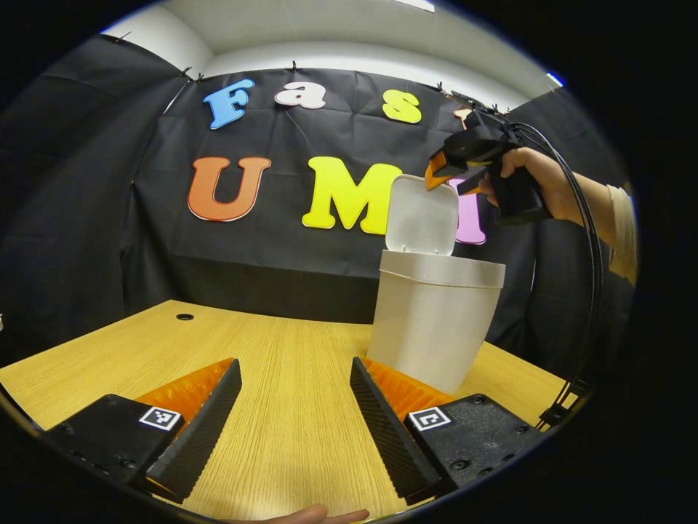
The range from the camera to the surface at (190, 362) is 0.300 meters.
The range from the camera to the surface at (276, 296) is 0.687 meters.
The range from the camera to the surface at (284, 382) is 0.327 meters.
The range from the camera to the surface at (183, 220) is 0.609 meters.
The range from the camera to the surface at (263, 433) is 0.192 meters.
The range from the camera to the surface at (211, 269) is 0.637 meters.
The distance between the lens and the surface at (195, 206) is 0.622 meters.
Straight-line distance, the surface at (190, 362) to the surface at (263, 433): 0.212 meters.
